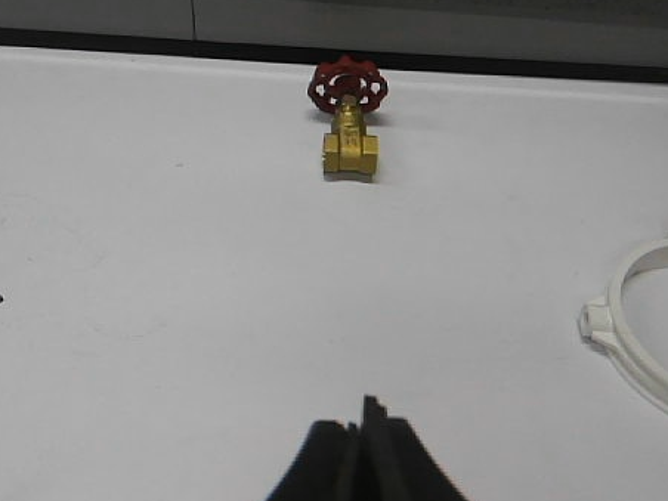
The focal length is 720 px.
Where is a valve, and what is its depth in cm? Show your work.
Pixel: (348, 89)
Endpoints: (342, 170), (349, 56)
Apparent size = √((349 - 342)² + (170 - 56)²) = 114 px
Real size ≈ 7.5 cm
Distance from the camera = focal length × real size / apparent size = 720 × 7.5 / 114 = 47.4 cm
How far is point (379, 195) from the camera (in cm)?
45.9
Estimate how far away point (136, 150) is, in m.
0.46
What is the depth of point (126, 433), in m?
0.34
